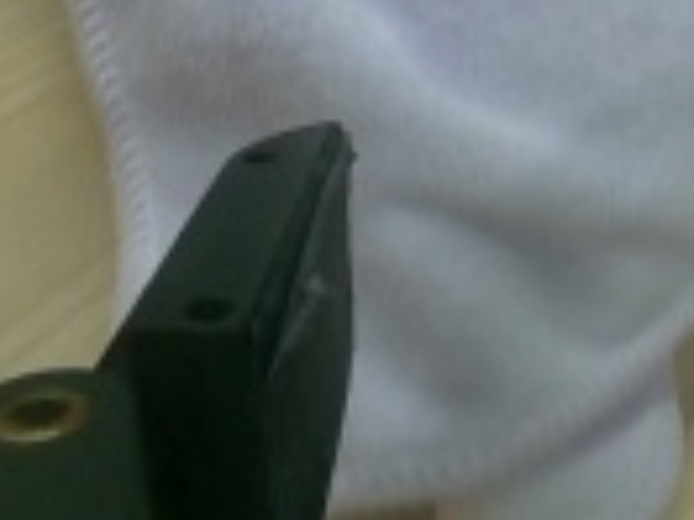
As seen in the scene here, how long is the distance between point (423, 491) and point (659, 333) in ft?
0.13

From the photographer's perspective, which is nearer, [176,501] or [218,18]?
[176,501]

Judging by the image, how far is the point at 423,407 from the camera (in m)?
0.16

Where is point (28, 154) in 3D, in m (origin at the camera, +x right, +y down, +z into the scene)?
(-0.059, -0.020, 0.223)

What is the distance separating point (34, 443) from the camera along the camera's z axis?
0.07m

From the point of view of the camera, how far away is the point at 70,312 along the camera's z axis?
0.21m

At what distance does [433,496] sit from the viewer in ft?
0.55

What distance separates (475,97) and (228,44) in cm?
3.7

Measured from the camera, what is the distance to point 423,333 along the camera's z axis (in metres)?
0.16

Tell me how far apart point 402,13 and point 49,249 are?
0.09 metres

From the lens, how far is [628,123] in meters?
0.15

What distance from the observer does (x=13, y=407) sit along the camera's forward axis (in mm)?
69

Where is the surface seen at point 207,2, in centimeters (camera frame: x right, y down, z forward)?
(-2.0, -3.7, 16.3)

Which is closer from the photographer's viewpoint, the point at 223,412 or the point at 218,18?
the point at 223,412

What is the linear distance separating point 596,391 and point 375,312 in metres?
0.03

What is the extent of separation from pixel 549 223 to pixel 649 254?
0.02m

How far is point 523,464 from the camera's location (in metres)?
0.17

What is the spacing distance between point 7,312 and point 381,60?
91 mm

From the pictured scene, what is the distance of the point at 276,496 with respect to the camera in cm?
7.4

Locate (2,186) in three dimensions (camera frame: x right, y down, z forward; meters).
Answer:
(-0.063, -0.014, 0.220)
